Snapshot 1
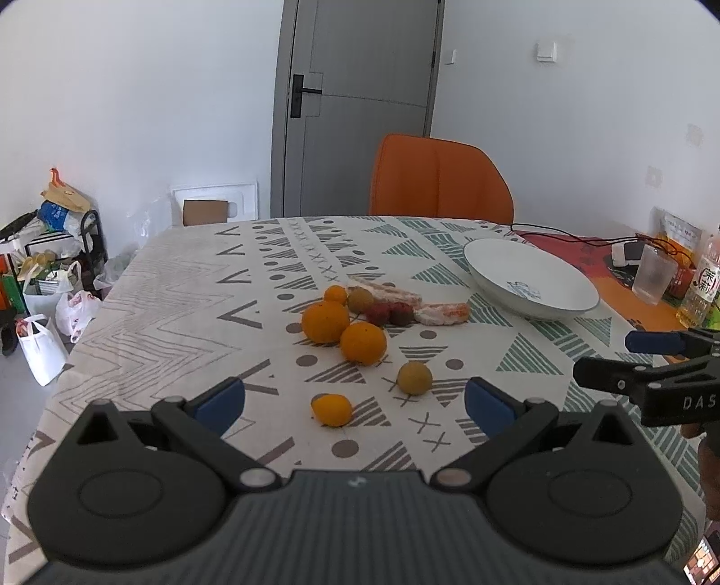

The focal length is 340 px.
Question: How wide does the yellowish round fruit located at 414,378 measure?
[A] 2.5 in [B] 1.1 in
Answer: B

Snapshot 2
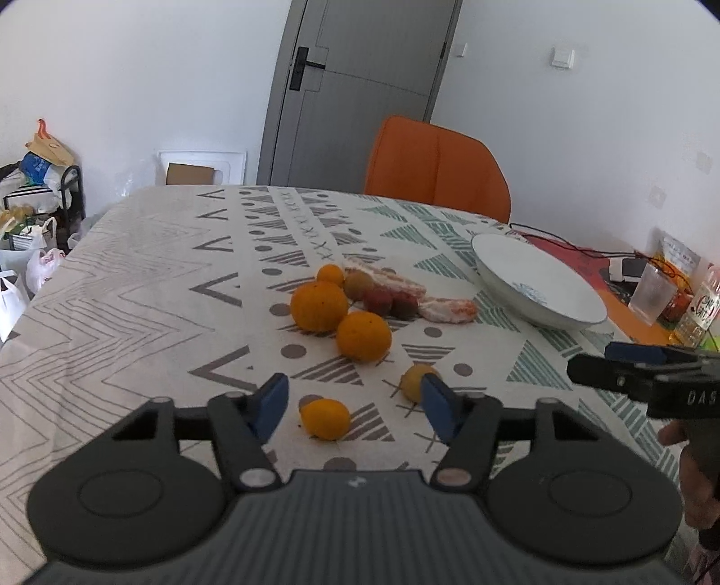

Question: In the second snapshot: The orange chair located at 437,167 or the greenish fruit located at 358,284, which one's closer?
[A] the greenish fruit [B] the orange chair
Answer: A

